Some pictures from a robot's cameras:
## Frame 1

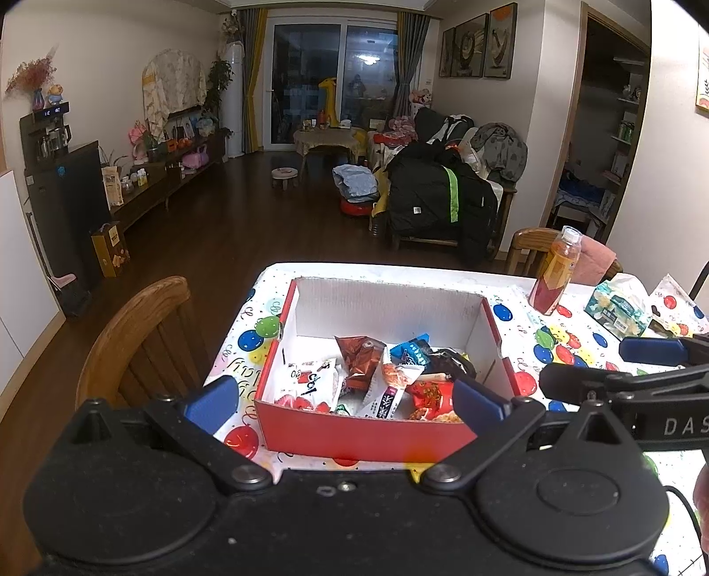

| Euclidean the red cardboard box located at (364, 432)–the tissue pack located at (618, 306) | 63.6 cm |
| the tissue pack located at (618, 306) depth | 54.5 cm |
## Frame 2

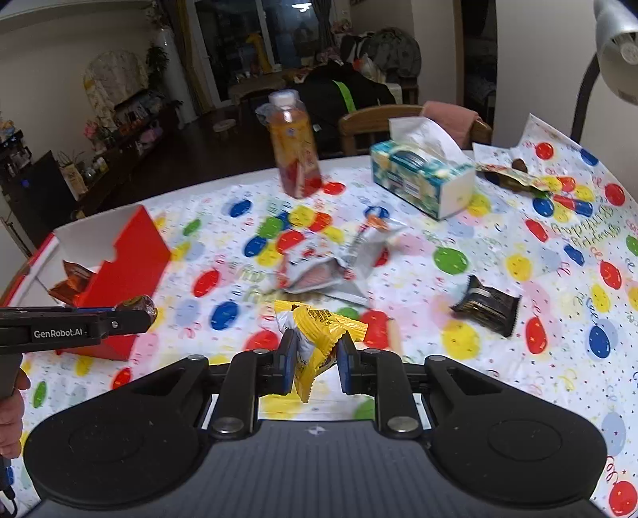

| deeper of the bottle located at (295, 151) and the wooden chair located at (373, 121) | The wooden chair |
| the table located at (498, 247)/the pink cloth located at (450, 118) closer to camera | The table |
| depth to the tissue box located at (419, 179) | 40.9 cm |
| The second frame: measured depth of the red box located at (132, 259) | 36.7 cm |
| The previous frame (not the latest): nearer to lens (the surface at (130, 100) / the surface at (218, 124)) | The surface at (130, 100) |
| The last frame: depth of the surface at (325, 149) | 191.9 cm |
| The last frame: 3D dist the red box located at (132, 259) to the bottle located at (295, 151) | 30.2 cm |
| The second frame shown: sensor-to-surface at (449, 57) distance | 153.7 cm |
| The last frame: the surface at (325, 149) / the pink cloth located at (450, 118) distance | 131.2 cm |
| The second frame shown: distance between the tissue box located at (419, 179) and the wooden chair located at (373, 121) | 48.2 cm |
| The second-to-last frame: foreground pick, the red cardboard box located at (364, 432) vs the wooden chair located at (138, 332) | The red cardboard box |
